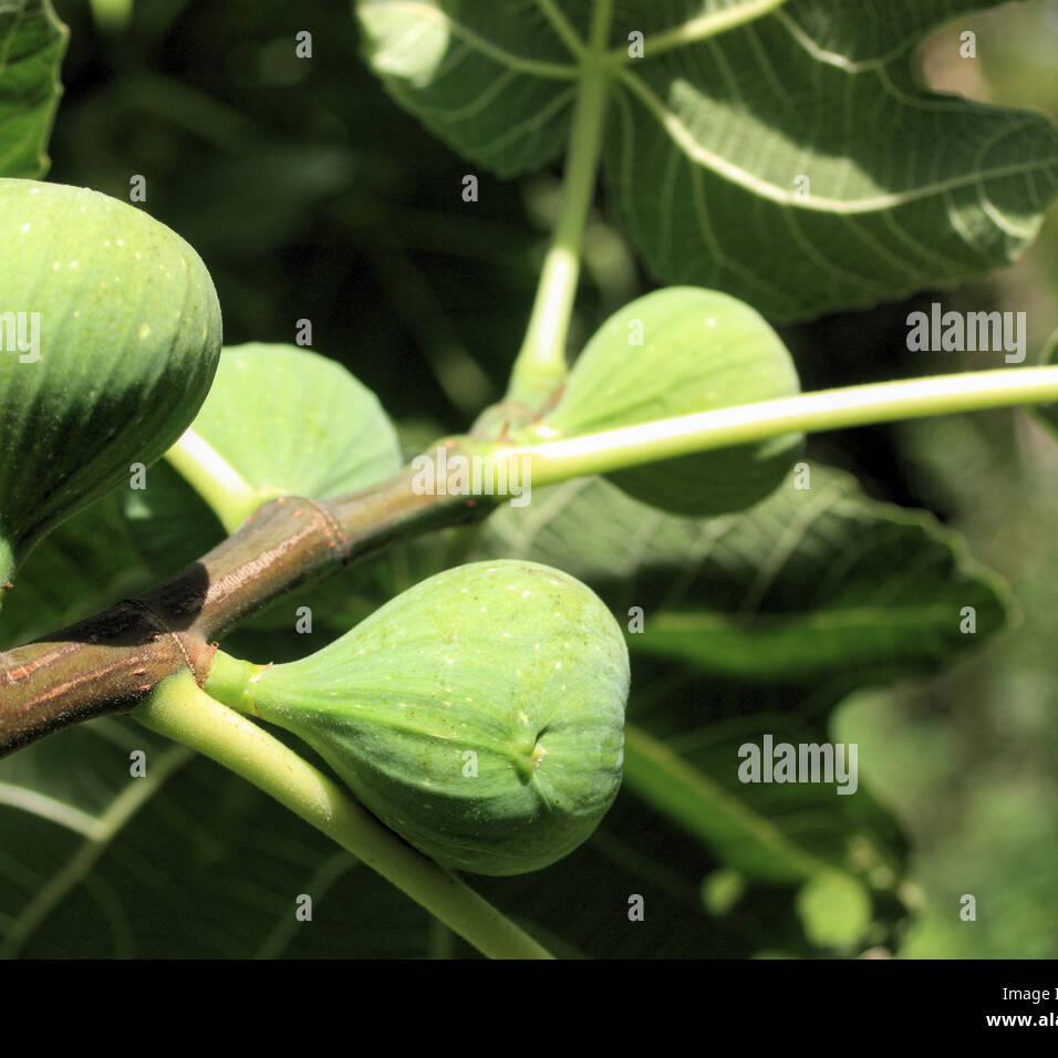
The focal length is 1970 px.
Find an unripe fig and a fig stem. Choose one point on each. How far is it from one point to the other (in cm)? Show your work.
Unripe fig: pixel (35, 355), depth ≈ 22.6 cm
Fig stem: pixel (328, 809), depth ≈ 24.1 cm
Offset across the image ≈ 6.3 cm
Depth offset = 24.1 − 22.6 = 1.5 cm
Distance = √(offset across the image² + depth offset²) = √(6.3² + 1.5²) = 6.5 cm
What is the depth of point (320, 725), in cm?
24.2
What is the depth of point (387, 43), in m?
0.35
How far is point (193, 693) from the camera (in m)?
0.23
